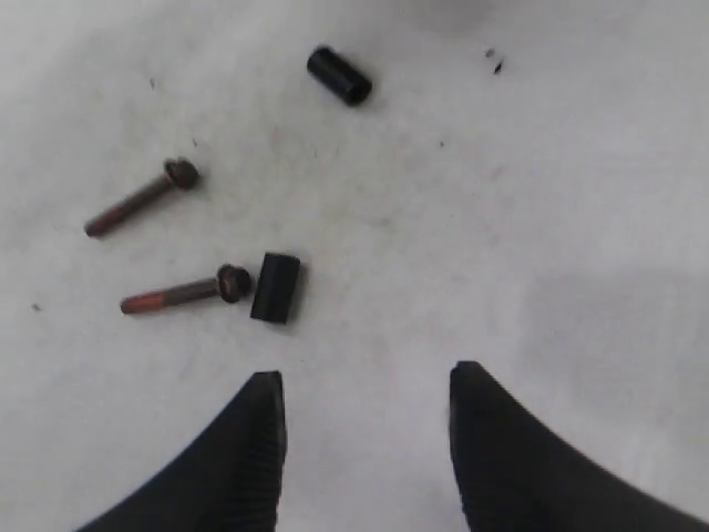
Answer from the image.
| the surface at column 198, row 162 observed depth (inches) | 9.7 |
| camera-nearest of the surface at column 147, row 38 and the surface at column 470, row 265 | surface at column 470, row 265 |
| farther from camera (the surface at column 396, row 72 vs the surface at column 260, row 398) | surface at column 396, row 72 |
